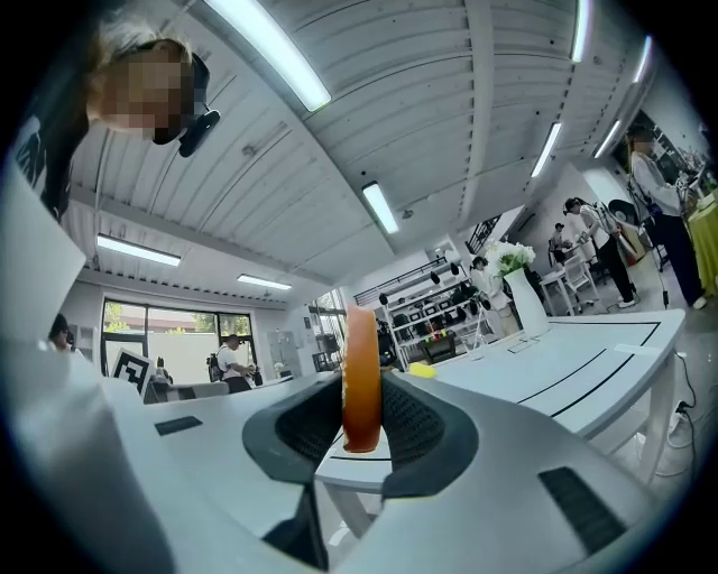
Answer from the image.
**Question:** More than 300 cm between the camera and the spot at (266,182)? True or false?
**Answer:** false

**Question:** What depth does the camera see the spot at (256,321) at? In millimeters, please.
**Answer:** about 4140 mm

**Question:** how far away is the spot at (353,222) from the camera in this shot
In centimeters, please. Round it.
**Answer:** about 283 cm

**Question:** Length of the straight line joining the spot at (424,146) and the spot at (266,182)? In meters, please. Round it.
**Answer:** about 2.03 m

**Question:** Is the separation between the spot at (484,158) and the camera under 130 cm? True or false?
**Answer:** false

